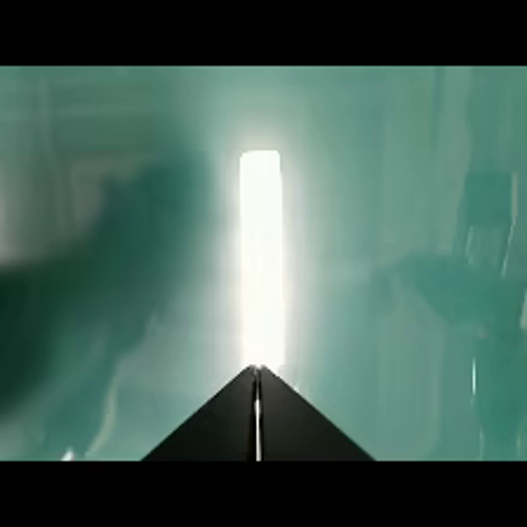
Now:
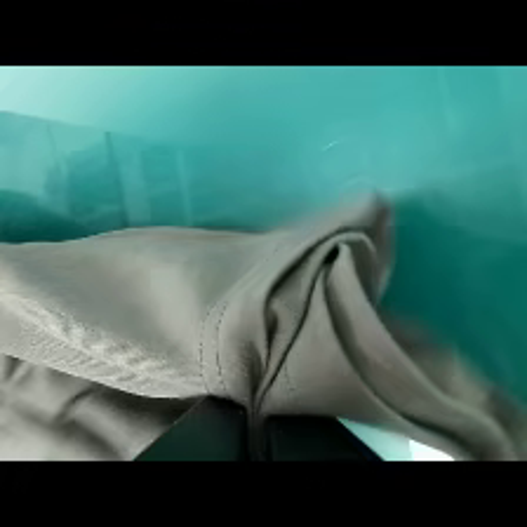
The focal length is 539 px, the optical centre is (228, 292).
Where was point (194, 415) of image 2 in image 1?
on the gripper
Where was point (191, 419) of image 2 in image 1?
on the gripper
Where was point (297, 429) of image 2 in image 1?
on the gripper
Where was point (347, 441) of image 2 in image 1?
on the gripper
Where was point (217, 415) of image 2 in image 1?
on the gripper
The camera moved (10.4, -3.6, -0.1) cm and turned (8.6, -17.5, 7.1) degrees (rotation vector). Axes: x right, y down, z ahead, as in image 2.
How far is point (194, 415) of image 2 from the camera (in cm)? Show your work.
Same point in image 1: it moves with the camera, so can't triangulate
Estimated depth ~ 15.2 cm
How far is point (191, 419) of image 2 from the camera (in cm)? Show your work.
Same point in image 1: it moves with the camera, so can't triangulate
Estimated depth ~ 14.8 cm
